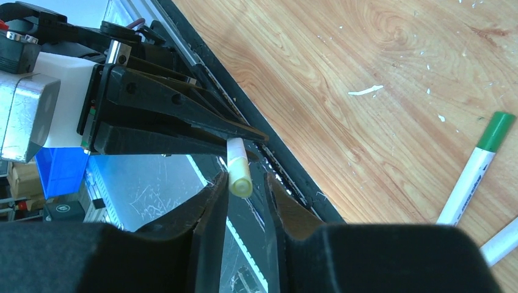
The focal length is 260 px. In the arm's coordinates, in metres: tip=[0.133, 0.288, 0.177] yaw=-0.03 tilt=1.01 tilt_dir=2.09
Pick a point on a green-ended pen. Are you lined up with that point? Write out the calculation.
Green-ended pen: pixel (502, 119)
Spot straight below the gripper: (350, 156)
Offset right in the picture ≈ 0.117 m
Offset up in the picture ≈ 0.037 m
Picture right, in the arm's axes = (cos(yaw), sin(yaw)) = (cos(-0.03), sin(-0.03)) = (1.000, -0.030)
Picture up, in the arm's axes = (-sin(yaw), cos(yaw)) = (0.030, 1.000)
Move = offset right × picture right + offset up × picture up = 0.117 × (1.000, -0.030) + 0.037 × (0.030, 1.000) = (0.118, 0.033) m
Target = tip + move = (0.133, 0.288) + (0.118, 0.033) = (0.251, 0.321) m
Distance to move = √(0.118² + 0.033²) = 0.123 m
Lined up (within 0.02 m)? 0.123 ≥ 0.02, so no
